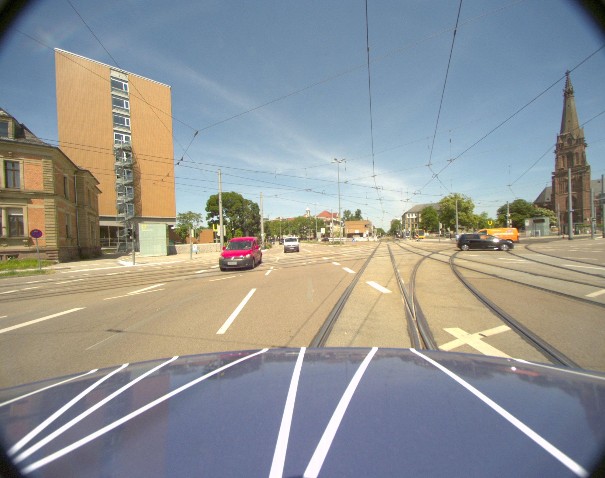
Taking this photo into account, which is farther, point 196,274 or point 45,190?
point 45,190

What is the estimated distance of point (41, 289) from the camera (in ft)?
29.1

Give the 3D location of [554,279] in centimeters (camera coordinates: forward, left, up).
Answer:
(684, -807, -122)

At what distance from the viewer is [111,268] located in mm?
16722

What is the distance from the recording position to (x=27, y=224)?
23.5 m

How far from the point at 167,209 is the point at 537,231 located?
81808mm

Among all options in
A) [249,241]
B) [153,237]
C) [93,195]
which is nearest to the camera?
[249,241]

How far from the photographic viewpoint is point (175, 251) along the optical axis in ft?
102

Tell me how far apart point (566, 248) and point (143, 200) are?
62.7 m

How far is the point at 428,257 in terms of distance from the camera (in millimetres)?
14440

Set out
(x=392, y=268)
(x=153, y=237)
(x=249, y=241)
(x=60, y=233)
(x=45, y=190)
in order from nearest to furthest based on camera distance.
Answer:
(x=392, y=268), (x=249, y=241), (x=45, y=190), (x=60, y=233), (x=153, y=237)

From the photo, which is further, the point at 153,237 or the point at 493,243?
the point at 153,237

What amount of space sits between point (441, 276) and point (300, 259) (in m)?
10.7

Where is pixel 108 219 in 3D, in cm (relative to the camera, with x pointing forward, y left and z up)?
(4305, 3949, 446)

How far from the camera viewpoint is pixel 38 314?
17.5ft

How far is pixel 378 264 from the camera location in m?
11.8

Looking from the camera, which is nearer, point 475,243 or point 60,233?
point 475,243

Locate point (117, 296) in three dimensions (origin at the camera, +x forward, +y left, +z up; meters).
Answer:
(6.94, 6.07, -1.80)

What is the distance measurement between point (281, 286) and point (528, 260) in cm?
1333

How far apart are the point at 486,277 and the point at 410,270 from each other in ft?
8.49

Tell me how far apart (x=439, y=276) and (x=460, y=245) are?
1309cm

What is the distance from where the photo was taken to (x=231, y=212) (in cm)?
7732

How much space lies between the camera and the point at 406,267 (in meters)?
10.5
